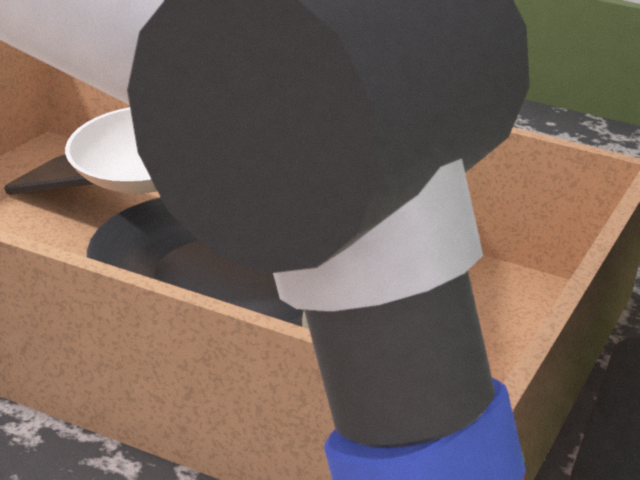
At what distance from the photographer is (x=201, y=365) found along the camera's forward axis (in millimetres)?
763

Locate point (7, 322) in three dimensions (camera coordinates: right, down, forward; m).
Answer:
(-0.204, 0.054, 0.821)

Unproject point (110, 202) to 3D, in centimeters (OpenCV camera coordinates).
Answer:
(-18.7, -3.3, 112.2)

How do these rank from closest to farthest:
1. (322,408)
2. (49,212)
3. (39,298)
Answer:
(322,408) < (39,298) < (49,212)

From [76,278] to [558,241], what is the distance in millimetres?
450

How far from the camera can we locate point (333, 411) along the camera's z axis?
47.1 centimetres

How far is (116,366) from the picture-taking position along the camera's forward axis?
79.4cm

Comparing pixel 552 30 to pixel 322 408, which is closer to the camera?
pixel 322 408

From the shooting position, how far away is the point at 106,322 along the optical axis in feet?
2.57

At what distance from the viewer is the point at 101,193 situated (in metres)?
1.14

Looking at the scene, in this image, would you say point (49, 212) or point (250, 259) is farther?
point (49, 212)

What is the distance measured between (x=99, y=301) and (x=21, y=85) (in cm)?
47.4

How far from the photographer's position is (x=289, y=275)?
444 millimetres

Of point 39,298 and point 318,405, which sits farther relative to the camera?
point 39,298

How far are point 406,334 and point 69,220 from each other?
691 mm

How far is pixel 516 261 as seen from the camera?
1083 mm

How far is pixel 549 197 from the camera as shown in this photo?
1.05 meters

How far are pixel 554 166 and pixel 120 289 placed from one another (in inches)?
16.63

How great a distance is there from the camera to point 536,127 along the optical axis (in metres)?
1.39

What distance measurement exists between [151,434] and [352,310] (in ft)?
1.29

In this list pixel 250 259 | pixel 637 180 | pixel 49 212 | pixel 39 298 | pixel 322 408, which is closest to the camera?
pixel 250 259

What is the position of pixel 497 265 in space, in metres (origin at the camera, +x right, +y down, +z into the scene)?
(0.152, 0.022, 1.080)

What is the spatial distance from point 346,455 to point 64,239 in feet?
2.09
